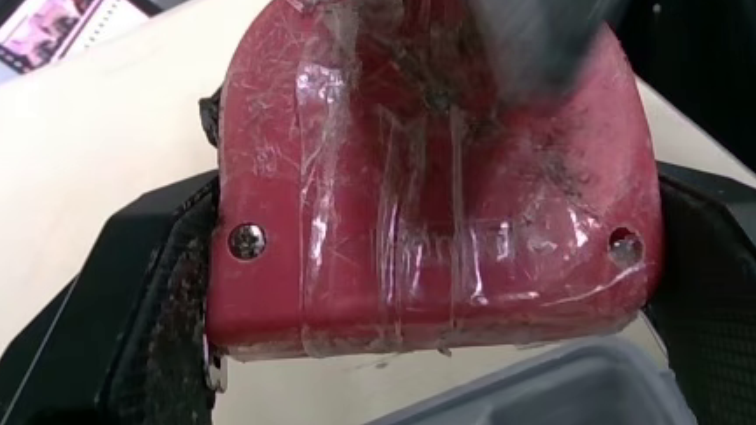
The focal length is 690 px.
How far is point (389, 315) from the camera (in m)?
0.078
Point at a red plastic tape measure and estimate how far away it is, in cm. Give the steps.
Location: (434, 168)
Edges: (220, 161), (650, 136)
Size in the image = sqrt((650 - 220)^2 + (161 - 136)^2) = 431 px
Physical size: about 5.4 cm
Distance = focal length * physical size / size in the image = 690 * 5.4 / 431 = 8.6 cm
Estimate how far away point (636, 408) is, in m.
0.197
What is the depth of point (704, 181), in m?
0.087
